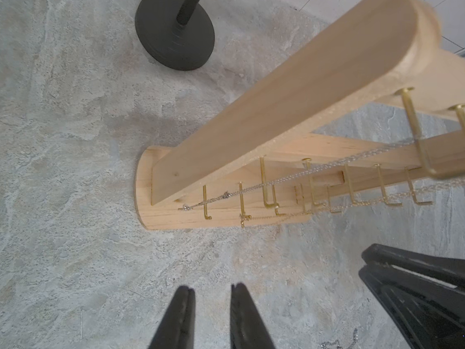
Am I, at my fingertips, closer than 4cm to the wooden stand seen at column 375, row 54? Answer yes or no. no
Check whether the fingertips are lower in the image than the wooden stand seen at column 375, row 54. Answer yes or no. yes
